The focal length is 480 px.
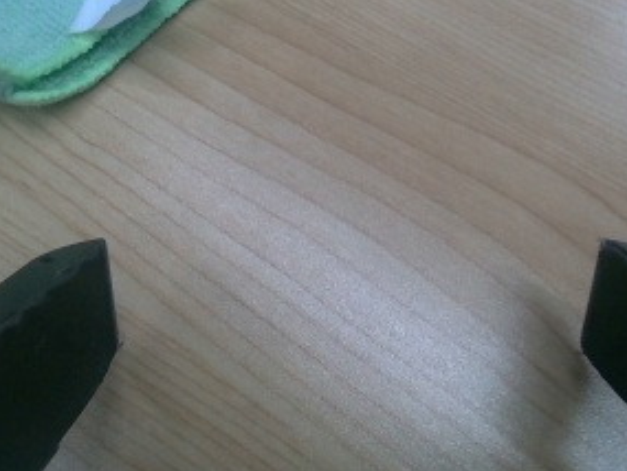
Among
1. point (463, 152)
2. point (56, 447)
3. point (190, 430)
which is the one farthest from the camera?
point (463, 152)

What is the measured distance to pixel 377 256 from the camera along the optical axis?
111mm

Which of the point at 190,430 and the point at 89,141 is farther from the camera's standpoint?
the point at 89,141

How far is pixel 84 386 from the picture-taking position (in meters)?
0.074

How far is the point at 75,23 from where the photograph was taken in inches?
4.97

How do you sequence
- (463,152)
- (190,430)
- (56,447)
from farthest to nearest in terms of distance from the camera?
(463,152) → (190,430) → (56,447)

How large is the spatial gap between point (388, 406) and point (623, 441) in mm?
47

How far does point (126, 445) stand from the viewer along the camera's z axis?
0.096 meters

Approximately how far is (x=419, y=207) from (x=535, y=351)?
0.132 ft

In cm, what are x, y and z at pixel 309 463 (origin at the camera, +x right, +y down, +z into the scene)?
(-0.1, 4.5, 9.5)

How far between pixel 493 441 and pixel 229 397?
0.178ft

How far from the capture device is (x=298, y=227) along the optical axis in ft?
0.372

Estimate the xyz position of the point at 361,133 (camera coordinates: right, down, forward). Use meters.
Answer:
(0.012, -0.026, 0.123)

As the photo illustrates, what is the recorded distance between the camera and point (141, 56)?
133 millimetres

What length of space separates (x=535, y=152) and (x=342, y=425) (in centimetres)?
8.2

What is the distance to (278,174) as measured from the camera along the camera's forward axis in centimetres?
11.9

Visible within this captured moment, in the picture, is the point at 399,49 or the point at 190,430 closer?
the point at 190,430

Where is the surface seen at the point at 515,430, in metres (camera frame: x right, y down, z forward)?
(0.041, 0.039, 0.098)

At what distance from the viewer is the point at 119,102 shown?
0.127m

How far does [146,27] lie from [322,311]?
95 millimetres

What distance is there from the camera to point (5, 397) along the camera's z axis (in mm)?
58

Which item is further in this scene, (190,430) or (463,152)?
(463,152)

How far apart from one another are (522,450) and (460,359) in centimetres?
2.0
